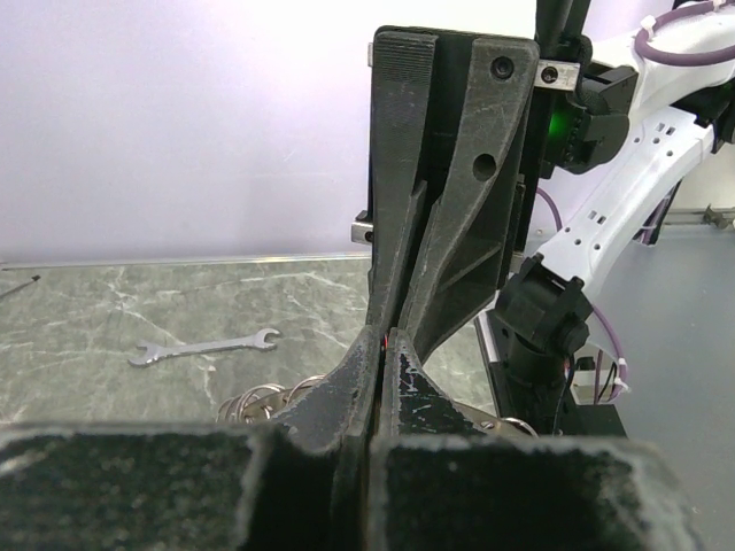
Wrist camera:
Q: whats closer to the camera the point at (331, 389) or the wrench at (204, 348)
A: the point at (331, 389)
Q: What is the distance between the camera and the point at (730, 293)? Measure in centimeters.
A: about 64.9 centimeters
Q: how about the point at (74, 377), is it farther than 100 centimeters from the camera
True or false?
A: false
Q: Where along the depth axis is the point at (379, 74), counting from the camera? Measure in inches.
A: about 6.8 inches
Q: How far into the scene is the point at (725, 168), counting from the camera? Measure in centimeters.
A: about 77.2 centimeters
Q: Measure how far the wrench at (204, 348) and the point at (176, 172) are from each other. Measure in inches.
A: about 10.2 inches
